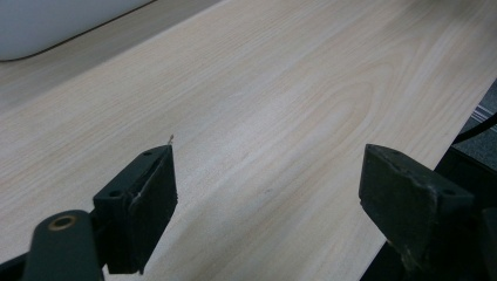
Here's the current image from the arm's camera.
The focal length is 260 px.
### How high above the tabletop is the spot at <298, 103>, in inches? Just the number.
0.0

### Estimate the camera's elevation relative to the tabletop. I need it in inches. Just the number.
5.1

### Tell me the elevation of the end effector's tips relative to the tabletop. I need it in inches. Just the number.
1.1

